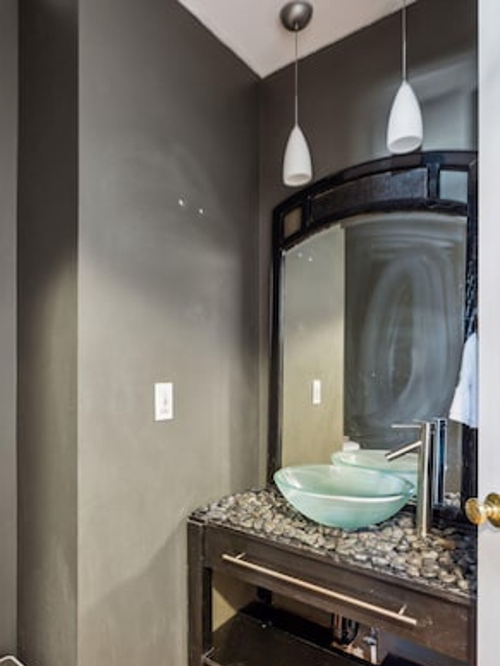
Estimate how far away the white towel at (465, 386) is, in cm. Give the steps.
Opposite edges: (474, 332), (469, 427)
Physical size ≈ 26.8 cm
Apparent size = √((474 − 469)² + (427 − 332)²) = 95 px
Focal length ≈ 430 px
Depth = focal length × physical size ÷ apparent size = 430 × 26.8 ÷ 95 = 121.3 cm
